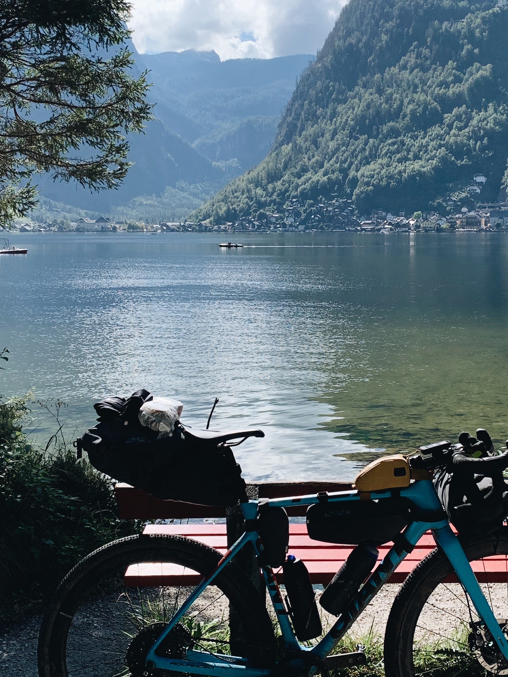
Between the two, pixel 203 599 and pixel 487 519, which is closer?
pixel 487 519

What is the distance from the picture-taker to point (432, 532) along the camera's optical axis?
3.26 meters

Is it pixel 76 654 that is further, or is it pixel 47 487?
pixel 47 487

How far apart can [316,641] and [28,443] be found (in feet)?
11.3

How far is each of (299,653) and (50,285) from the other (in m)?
67.7

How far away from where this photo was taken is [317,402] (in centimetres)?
2122

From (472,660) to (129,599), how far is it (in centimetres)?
189

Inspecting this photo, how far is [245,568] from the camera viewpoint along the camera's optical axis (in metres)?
3.44

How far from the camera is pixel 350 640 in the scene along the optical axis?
4.12m

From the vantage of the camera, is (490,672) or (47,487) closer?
(490,672)

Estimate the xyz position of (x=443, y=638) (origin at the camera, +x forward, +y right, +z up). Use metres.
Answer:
(3.99, 0.92, -1.44)

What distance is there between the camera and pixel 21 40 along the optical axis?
7397 mm

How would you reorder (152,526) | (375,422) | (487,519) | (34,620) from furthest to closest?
1. (375,422)
2. (152,526)
3. (34,620)
4. (487,519)

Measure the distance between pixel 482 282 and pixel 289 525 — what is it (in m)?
60.1

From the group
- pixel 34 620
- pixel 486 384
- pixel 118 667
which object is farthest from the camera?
pixel 486 384

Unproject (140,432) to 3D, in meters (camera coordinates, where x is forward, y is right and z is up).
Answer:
(3.32, -0.44, -0.36)

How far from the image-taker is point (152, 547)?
11.5ft

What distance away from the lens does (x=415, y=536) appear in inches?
130

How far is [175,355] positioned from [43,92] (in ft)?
76.8

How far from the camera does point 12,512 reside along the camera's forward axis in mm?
5557

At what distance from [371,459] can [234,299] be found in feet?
127

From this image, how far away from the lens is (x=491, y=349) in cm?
2890

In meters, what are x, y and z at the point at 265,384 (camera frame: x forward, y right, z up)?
(24.34, 0.38, -1.33)
